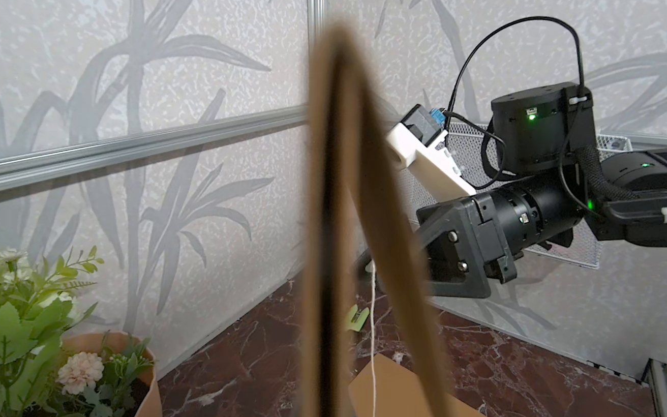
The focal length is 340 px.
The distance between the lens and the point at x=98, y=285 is 52.8 cm.
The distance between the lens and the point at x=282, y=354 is 65.6 cm.
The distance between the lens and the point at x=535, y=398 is 57.1 cm.
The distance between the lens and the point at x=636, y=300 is 62.9 cm.
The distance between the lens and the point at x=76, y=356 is 37.8 cm.
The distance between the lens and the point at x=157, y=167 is 57.1 cm.
